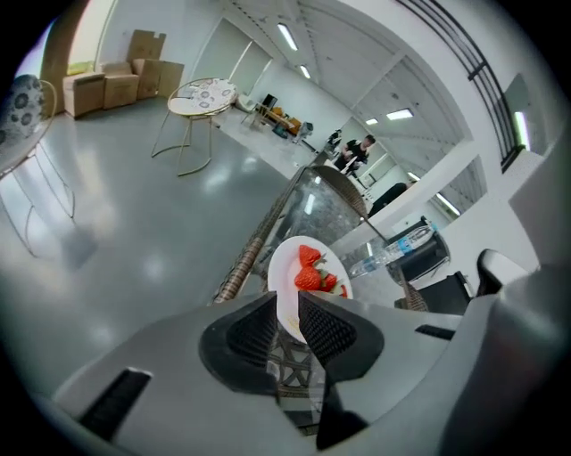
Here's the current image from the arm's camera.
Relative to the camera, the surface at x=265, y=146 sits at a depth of 2.7 m.
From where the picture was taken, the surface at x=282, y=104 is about 4.1 m away.
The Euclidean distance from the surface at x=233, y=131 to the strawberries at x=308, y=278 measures 3.1 m.
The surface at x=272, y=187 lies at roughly 1.4 m from the camera.
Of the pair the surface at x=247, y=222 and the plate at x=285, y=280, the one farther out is the surface at x=247, y=222.
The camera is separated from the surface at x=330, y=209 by 0.4 m.
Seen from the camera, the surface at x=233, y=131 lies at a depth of 2.3 m.
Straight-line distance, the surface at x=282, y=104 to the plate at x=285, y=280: 6.2 m.
